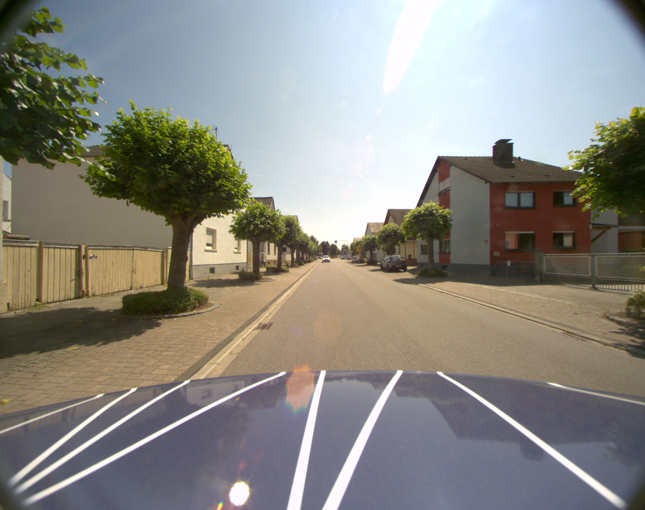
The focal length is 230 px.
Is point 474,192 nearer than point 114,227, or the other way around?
point 114,227

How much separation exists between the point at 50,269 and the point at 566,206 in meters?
24.9

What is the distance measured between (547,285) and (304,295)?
1161 centimetres

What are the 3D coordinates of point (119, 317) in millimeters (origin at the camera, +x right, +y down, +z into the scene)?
(-4921, 1441, 5450)

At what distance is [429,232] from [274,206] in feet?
73.8

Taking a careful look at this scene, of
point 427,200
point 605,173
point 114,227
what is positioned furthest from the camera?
point 427,200

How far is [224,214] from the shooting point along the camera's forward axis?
6873 millimetres

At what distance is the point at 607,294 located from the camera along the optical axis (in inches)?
333

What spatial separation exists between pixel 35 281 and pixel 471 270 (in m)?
21.4

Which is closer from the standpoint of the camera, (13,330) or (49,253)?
(13,330)

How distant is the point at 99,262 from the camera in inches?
300

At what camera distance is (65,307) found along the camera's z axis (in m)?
6.48

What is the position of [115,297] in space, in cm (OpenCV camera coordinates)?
(-728, 141, 790)

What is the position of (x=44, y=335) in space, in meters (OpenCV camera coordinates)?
(-5.52, 1.53, 4.48)

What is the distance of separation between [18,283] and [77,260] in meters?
1.48

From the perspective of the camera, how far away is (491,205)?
14.7 metres

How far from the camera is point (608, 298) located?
779 centimetres

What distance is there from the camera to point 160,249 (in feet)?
40.6

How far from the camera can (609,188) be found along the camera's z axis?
5291 mm

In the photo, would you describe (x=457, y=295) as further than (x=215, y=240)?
No

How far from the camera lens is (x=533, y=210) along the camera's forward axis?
14629 millimetres

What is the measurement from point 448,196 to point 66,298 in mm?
23542

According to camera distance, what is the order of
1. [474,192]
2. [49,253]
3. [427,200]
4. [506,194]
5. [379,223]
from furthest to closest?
1. [379,223]
2. [427,200]
3. [474,192]
4. [506,194]
5. [49,253]
